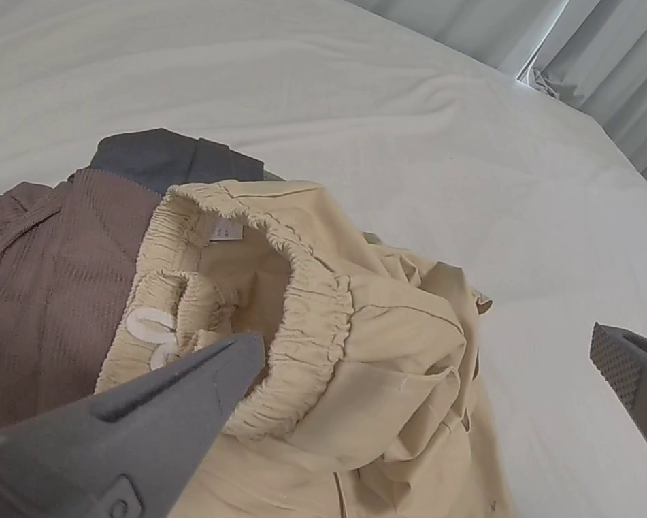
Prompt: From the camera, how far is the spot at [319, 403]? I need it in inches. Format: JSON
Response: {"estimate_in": 5.8}

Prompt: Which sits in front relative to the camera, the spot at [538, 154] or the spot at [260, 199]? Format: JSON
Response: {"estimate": "spot at [260, 199]"}

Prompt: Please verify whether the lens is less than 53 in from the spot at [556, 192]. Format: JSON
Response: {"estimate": true}

